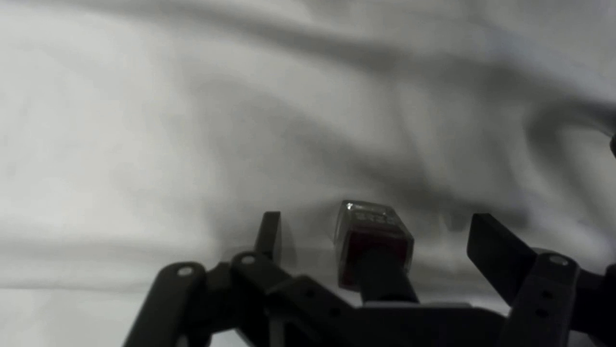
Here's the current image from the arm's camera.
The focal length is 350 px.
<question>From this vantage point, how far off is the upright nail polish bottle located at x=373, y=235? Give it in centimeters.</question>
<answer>13.6 centimeters</answer>
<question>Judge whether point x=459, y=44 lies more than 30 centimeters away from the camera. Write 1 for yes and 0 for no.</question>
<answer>0</answer>
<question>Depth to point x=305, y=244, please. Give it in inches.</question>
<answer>7.0 inches</answer>
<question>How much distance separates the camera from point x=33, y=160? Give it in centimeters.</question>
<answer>17.5 centimeters</answer>
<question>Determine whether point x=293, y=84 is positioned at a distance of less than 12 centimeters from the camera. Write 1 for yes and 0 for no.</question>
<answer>0</answer>
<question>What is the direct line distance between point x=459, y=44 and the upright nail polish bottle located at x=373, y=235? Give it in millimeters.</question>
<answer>95 millimeters</answer>
